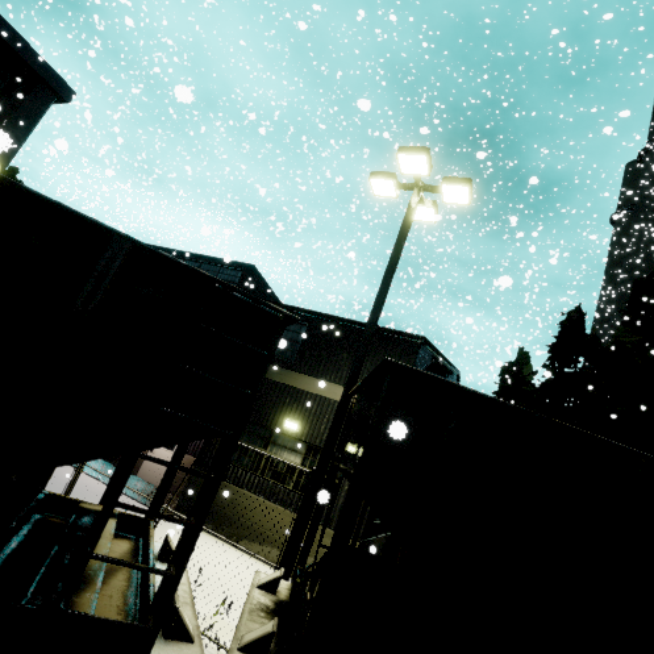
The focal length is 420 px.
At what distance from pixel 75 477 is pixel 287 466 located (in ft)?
19.4

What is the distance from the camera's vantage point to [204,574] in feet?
32.6

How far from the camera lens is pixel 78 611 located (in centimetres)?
293

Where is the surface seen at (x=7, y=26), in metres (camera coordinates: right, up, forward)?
(-14.24, 13.42, 18.76)

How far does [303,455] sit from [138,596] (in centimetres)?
931

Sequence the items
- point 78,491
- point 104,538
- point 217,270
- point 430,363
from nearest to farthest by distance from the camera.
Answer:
point 104,538 → point 78,491 → point 430,363 → point 217,270

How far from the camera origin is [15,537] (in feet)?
14.5

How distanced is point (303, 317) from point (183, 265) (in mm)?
11515

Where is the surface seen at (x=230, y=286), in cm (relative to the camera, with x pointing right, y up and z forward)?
(-82, 36, 364)

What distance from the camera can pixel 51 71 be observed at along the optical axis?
20.7m

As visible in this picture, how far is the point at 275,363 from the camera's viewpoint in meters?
14.7

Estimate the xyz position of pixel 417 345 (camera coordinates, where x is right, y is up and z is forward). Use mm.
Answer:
(2894, -556, 13298)

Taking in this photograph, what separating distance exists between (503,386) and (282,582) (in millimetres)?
23096

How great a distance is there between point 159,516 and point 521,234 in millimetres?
9445

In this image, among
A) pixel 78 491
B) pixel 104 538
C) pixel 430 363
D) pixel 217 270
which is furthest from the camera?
pixel 217 270

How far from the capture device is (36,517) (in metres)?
5.11

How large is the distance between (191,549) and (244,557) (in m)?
10.2

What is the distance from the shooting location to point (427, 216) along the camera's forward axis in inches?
424

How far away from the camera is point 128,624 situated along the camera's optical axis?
3.00 meters

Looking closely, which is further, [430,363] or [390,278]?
[430,363]

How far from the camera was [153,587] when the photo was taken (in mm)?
3917

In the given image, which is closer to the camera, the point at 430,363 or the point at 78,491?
the point at 78,491
